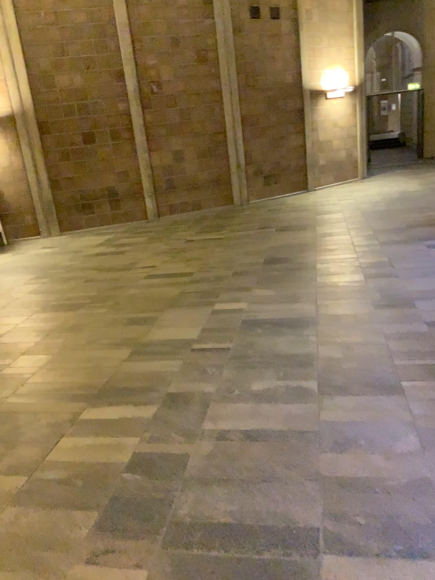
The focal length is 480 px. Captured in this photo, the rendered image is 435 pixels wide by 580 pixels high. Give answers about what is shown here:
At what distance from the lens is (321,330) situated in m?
3.55

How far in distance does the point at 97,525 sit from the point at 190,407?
89cm

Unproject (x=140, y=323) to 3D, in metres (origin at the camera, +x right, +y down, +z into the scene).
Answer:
(-0.65, 0.34, 4.10)

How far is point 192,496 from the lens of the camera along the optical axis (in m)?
2.05

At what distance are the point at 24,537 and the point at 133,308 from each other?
8.86 ft

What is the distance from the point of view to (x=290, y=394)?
2744 millimetres

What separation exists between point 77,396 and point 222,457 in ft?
3.81

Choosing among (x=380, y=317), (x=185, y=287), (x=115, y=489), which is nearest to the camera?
(x=115, y=489)

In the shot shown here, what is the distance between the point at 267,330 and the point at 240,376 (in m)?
0.73

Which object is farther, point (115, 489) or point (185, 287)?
point (185, 287)

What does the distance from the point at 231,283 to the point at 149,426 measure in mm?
2458

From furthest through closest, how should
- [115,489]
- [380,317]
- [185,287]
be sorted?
[185,287], [380,317], [115,489]

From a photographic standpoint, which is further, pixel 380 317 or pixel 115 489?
pixel 380 317

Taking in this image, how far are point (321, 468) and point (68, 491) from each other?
113cm

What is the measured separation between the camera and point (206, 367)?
3.19 meters

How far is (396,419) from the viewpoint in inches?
94.4

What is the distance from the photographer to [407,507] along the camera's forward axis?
73.2 inches

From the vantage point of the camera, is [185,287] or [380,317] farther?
[185,287]

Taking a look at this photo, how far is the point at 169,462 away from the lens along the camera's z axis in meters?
2.28

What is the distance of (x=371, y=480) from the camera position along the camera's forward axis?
202 cm

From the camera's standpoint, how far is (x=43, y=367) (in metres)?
3.48

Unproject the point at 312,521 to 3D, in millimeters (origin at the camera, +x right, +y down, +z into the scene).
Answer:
(367, 906, 1839)

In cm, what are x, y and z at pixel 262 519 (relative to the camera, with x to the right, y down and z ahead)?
(18, 92, 188)
